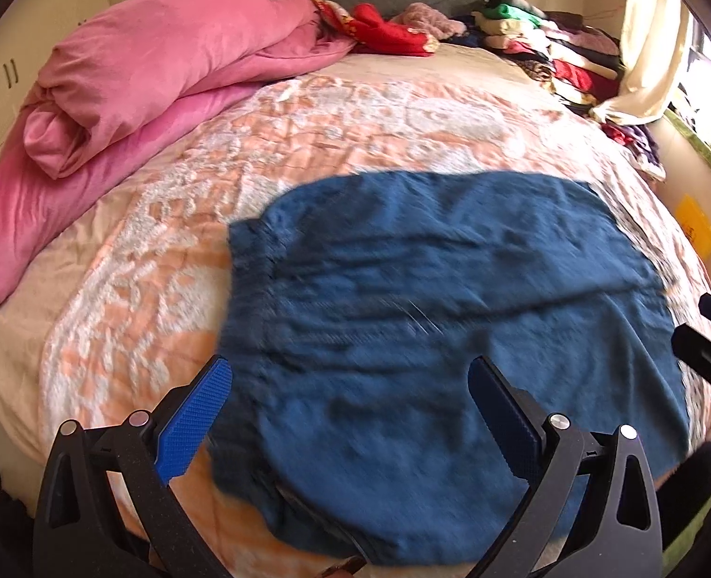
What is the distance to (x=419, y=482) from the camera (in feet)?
0.42

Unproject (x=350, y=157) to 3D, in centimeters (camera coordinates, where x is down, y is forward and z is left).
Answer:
(-14.7, 30.0, 0.5)

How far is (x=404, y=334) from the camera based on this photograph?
0.17 metres

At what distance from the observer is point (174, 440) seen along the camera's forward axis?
62mm

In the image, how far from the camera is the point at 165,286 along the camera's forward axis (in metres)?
0.21

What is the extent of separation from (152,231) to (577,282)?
40.9 cm

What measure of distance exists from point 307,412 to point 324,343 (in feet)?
0.14

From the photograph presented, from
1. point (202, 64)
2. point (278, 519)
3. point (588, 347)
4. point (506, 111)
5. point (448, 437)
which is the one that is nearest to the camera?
point (278, 519)

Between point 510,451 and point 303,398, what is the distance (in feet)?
0.36

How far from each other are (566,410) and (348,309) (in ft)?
0.57

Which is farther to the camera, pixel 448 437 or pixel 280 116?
pixel 280 116

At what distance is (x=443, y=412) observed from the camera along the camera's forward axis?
0.485 feet

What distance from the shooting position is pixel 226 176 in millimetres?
286

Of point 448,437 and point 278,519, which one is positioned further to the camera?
point 448,437

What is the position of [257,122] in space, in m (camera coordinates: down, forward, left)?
(-0.246, 0.360, 0.144)

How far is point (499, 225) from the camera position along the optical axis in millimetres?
239

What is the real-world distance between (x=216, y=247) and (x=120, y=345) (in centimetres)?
12.3

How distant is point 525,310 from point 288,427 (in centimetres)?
17.1

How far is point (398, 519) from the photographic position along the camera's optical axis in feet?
0.36

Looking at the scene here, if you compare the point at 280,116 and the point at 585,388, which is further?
the point at 280,116

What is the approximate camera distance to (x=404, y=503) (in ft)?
0.39

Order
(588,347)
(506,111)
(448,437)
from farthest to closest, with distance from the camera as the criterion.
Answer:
(506,111) > (588,347) > (448,437)

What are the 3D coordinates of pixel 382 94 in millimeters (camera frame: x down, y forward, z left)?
(-340, 423, -51)
